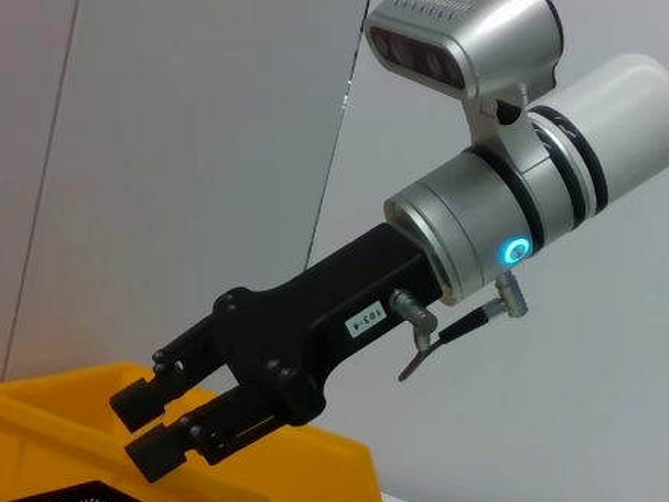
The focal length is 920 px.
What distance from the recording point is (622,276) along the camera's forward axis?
82.0 cm

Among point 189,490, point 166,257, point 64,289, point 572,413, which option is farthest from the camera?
point 572,413

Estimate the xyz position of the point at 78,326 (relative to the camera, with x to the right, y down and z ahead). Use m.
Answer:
(-0.163, 0.048, 0.593)

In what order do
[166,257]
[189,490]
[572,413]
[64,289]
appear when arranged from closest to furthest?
[189,490]
[64,289]
[166,257]
[572,413]

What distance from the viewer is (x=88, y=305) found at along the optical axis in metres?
0.598

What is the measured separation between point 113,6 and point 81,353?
0.217m

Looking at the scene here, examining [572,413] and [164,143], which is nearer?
[164,143]

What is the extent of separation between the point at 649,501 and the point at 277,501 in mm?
397

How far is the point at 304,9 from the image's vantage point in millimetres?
773

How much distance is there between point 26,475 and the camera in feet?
1.658

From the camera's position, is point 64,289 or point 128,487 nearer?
point 128,487

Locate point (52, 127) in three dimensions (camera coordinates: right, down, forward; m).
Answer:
(-0.158, -0.069, 0.528)

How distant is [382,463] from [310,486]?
12.80 inches

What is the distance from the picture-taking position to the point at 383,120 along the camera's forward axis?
0.884 meters

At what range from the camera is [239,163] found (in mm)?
734

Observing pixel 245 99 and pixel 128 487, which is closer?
pixel 128 487

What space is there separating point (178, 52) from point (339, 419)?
1.381 feet

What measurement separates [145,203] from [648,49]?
46.4 centimetres

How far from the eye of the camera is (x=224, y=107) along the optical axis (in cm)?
69.1

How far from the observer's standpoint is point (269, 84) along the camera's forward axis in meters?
0.748

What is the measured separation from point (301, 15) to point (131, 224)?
0.256 metres

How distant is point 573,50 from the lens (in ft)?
2.731

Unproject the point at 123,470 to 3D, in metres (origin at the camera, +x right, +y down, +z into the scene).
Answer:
(-0.109, 0.114, 0.477)
